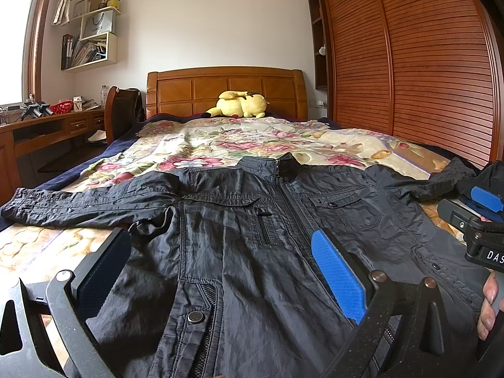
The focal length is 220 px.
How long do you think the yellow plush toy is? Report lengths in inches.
close to 14.9 inches

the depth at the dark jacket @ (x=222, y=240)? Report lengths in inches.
Roughly 11.5 inches.

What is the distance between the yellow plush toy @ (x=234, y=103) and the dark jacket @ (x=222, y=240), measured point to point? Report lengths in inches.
approx 55.3 inches

